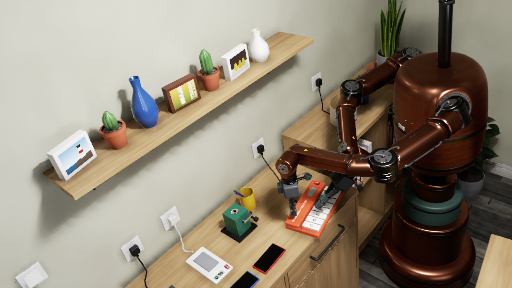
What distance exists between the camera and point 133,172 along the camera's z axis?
1.630 m

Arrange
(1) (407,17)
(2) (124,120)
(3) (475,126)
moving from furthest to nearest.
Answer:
(1) (407,17) > (3) (475,126) > (2) (124,120)

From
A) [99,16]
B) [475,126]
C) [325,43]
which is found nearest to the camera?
[99,16]

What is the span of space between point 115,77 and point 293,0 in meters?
0.983

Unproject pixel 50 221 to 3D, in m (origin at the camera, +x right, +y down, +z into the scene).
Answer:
(-0.688, 0.259, 1.433)

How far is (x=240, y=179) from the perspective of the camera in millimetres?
2140

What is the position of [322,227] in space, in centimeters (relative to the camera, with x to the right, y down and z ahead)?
(28.2, 35.4, 181.5)

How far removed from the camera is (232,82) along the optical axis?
1664 millimetres

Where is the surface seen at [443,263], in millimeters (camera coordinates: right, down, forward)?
(1002, 639, 2288)

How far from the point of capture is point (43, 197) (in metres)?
1.389

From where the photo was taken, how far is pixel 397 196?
2384mm

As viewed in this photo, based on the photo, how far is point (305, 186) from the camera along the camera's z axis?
6.798 feet

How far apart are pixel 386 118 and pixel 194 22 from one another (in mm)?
1248

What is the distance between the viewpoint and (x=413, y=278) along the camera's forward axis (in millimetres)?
2309

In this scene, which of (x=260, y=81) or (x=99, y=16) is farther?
(x=260, y=81)

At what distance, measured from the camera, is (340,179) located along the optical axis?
172.5cm

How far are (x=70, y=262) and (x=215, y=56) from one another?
0.959 m

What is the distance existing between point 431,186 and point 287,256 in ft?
2.777

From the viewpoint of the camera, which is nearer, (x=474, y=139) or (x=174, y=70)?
(x=174, y=70)

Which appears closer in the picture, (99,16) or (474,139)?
(99,16)

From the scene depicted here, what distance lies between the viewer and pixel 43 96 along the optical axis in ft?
4.237

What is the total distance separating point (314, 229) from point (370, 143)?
0.852 meters

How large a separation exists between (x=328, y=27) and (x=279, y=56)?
0.656 meters
